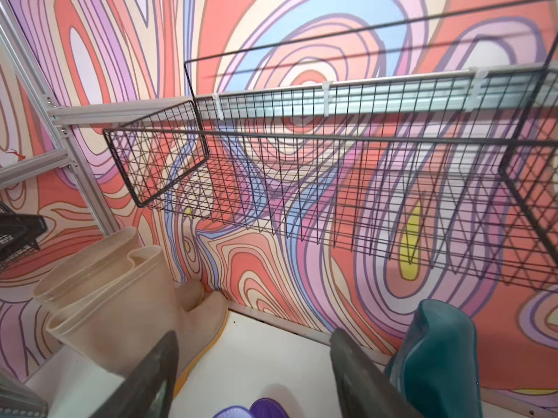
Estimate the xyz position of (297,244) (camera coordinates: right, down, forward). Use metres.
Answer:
(0.033, 0.065, 0.463)

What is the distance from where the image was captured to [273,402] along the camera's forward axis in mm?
386

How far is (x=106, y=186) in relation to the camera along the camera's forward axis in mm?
583

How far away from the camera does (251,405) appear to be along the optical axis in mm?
387

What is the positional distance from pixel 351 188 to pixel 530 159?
188mm

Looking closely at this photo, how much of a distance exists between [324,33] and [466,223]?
11.69 inches

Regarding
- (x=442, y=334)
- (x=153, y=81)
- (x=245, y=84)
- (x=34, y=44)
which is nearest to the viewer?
(x=442, y=334)

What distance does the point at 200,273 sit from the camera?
2.043 ft

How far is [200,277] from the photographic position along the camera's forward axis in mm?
632

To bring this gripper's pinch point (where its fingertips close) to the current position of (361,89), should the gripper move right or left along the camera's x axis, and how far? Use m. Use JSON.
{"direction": "right", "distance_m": 0.096}

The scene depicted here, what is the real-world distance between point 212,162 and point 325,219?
0.23 m

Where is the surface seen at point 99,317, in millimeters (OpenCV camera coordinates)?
(-242, 137, 293)

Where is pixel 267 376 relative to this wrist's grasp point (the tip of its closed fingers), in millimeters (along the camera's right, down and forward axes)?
(-16, 253, 360)

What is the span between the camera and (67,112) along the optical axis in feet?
1.48

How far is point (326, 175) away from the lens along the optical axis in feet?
1.24

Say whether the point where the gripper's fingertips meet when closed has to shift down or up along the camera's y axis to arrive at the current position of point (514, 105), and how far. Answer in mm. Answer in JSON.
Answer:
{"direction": "up", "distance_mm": 137}

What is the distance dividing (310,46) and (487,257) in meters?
0.36

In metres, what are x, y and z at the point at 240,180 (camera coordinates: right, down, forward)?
(-0.077, -0.050, 0.441)

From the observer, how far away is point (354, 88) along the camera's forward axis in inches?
10.43

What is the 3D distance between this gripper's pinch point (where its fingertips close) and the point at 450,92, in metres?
0.27

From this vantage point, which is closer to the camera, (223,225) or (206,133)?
(206,133)

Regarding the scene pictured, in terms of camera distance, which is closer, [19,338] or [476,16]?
[476,16]

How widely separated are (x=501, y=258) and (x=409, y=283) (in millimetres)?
119

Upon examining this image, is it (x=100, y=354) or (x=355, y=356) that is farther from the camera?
(x=100, y=354)

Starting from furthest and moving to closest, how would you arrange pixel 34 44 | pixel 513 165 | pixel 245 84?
pixel 34 44 → pixel 245 84 → pixel 513 165

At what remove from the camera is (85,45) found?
15.87 inches

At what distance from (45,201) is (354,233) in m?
0.69
